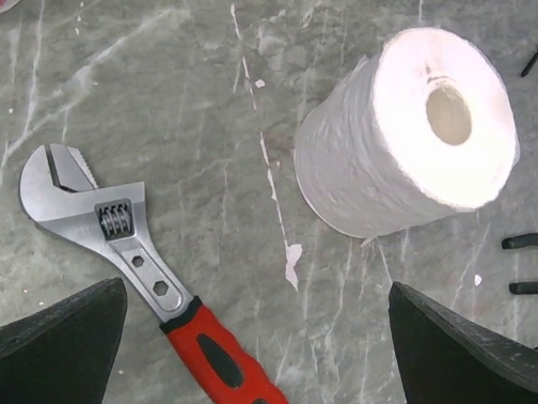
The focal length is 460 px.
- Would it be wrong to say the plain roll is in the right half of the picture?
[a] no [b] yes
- [a]
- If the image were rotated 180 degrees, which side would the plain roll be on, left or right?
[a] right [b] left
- [b]
